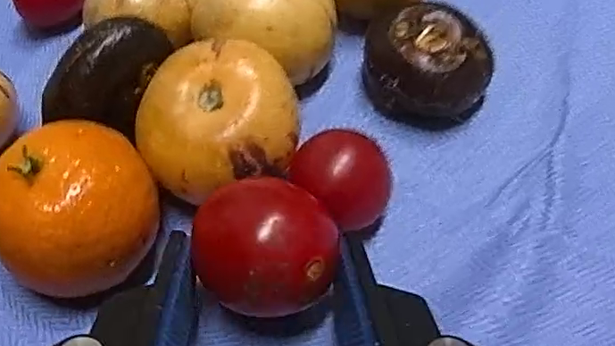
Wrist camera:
**Question:** Imagine sliding the red tomato at (262, 240) to where the tan fruit at (218, 115) is: how far left/right, up/down and forward/back does it go, by the camera's axes? Give it in centimetres.
**Answer:** Left 1.1 cm, up 2.4 cm, forward 3.0 cm

**Question:** Does the red tomato at (262, 240) span less than 5 cm in width? (yes/no)
**Answer:** Yes

